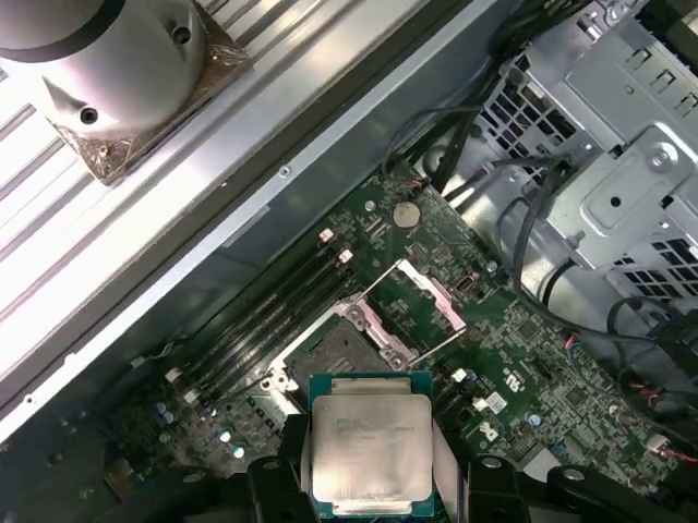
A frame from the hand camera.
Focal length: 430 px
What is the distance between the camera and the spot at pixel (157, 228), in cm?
35.3 centimeters

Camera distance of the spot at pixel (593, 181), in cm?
24.1 centimeters

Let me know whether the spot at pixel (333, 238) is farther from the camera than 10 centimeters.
Yes

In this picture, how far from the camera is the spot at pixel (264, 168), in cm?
17.5 centimeters

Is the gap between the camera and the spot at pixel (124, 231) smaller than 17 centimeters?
No

